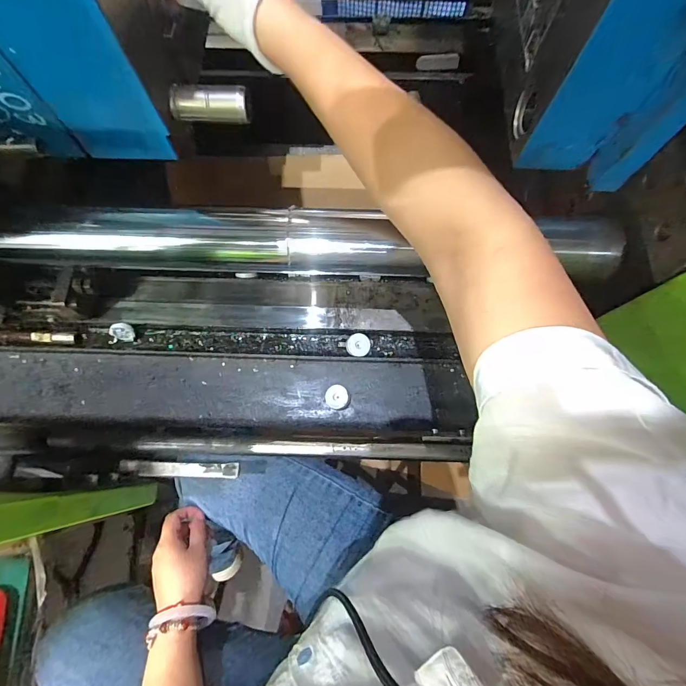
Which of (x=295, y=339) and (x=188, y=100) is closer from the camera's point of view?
(x=188, y=100)

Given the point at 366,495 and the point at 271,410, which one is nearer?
the point at 271,410

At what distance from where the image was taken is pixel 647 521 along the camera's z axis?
0.467ft

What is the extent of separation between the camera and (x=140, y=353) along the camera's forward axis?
0.476m

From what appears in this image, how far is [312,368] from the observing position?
18.59 inches

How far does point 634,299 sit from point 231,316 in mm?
445

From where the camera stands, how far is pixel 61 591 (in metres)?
0.645

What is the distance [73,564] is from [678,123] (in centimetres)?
102.0

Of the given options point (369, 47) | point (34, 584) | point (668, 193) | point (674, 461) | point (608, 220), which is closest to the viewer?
point (674, 461)

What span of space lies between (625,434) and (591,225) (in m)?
0.330

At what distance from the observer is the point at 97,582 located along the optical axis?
66.5 centimetres

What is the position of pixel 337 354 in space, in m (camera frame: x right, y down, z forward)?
(-0.007, 0.015, 0.478)

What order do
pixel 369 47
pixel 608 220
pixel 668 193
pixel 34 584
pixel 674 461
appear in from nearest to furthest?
pixel 674 461 → pixel 668 193 → pixel 608 220 → pixel 34 584 → pixel 369 47

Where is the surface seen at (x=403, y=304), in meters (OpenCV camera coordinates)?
(0.079, -0.051, 0.475)

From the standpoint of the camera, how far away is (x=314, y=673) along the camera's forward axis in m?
0.249

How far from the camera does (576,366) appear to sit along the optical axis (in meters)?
0.192

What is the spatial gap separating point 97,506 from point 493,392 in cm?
34.3

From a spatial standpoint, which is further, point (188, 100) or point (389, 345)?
point (389, 345)

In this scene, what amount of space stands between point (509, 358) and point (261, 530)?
40.8 centimetres

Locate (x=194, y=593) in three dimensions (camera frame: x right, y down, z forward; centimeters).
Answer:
(-17.1, 28.8, 41.8)

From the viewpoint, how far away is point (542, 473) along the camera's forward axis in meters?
0.181

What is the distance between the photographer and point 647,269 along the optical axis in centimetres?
32.6

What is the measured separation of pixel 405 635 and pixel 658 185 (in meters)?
0.413
